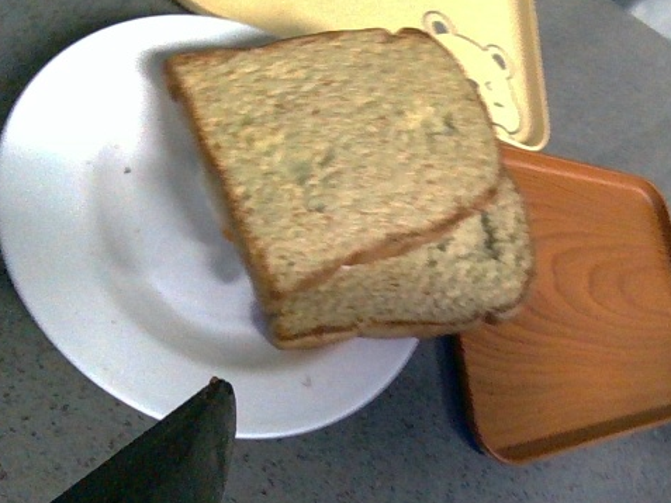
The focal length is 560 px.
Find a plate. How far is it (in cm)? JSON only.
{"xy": [99, 246], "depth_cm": 22.0}
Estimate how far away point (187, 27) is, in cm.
25.2
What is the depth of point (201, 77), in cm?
23.1
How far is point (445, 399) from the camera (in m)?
0.321
